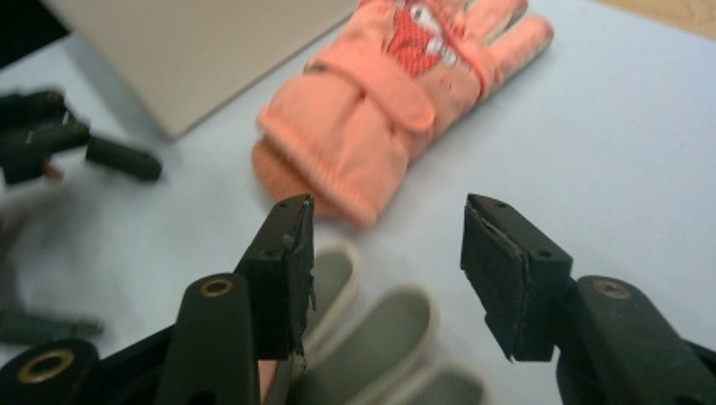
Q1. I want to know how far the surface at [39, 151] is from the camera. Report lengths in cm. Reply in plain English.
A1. The surface at [39, 151] has a depth from the camera of 19 cm.

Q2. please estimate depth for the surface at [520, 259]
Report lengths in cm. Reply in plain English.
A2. The camera is separated from the surface at [520, 259] by 7 cm.

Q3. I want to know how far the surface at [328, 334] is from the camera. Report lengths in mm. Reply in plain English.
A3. From where the picture was taken, the surface at [328, 334] is about 163 mm away.

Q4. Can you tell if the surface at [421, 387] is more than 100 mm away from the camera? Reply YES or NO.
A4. YES

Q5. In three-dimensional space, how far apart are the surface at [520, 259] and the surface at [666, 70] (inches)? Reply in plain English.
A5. Going straight from the surface at [520, 259] to the surface at [666, 70] covers 9 in.

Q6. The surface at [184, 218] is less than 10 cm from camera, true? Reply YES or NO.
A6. NO

